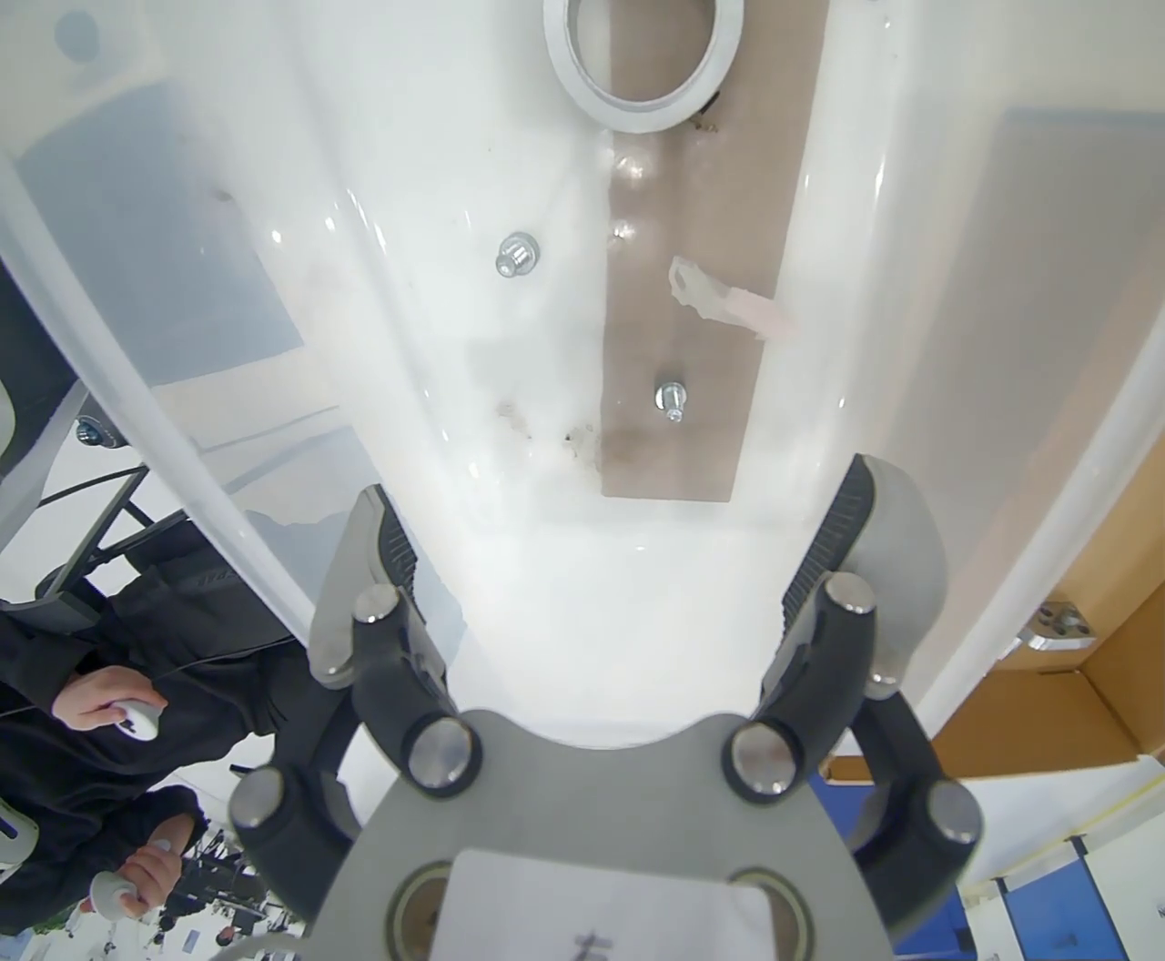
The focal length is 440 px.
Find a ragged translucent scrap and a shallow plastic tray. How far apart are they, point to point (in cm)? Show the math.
Ragged translucent scrap: pixel (729, 309), depth: about 15.8 cm
Shallow plastic tray: pixel (435, 271), depth: about 15.4 cm
Gap across the image: about 10.7 cm
Depth gap = 15.8 - 15.4 = 0.4 cm
Straight-line distance = sqrt(gap across the image^2 + depth gap^2) = sqrt(10.7^2 + 0.4^2) = 10.7 cm
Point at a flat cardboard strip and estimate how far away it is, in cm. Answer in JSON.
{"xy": [691, 180], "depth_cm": 13.5}
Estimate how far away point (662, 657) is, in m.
0.301
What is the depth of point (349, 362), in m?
0.175
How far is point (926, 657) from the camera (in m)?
0.132
